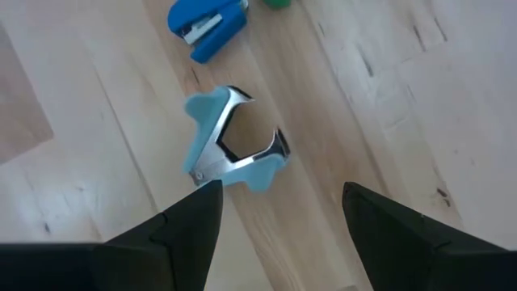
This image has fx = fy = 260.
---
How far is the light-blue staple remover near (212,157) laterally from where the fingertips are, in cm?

3.4 cm to the left.

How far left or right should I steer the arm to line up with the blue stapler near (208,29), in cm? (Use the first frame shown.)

3.5 cm to the left.

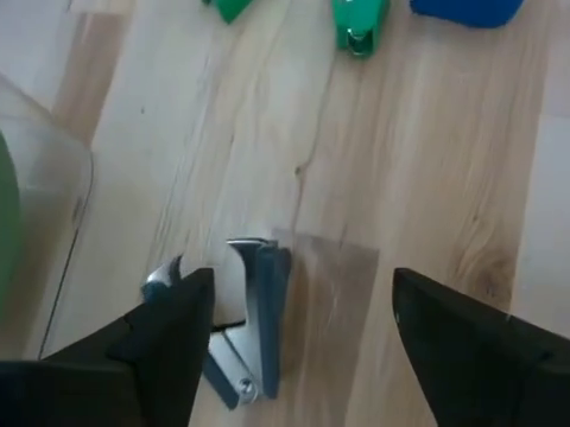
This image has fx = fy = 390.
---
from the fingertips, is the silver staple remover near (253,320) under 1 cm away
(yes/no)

No.

